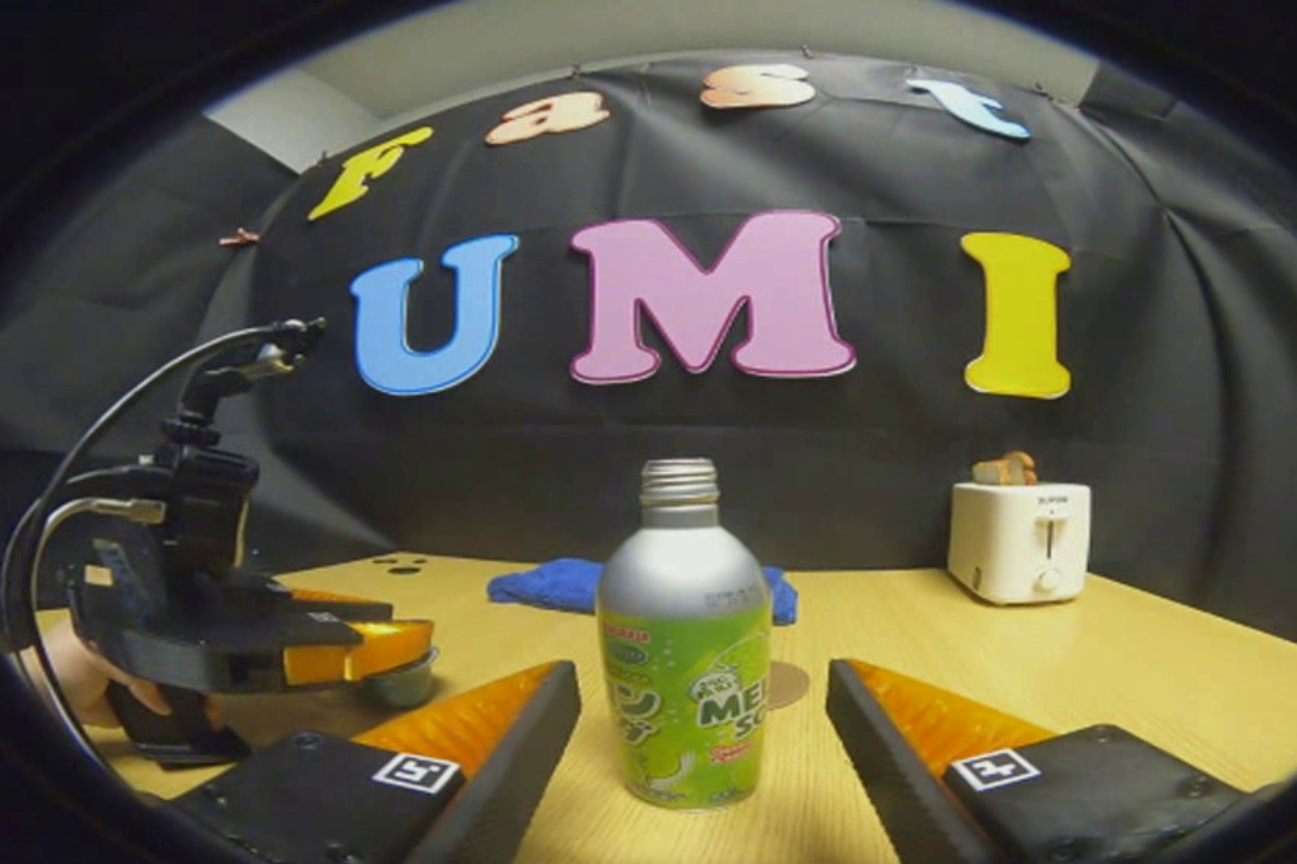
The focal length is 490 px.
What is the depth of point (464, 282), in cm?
62.6
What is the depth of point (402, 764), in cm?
7.4
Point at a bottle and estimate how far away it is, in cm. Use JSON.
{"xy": [686, 646], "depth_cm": 16.4}
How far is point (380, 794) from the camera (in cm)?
6.2
